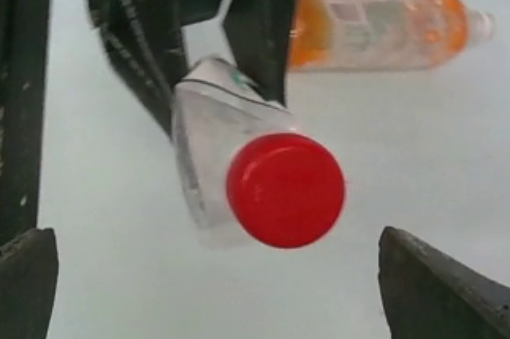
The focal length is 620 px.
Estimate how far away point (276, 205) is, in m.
0.167
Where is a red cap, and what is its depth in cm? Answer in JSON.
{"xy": [285, 181], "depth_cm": 16.6}
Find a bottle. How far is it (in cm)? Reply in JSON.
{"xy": [374, 30], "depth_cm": 50.0}
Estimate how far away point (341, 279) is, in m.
0.461
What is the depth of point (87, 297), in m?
0.409
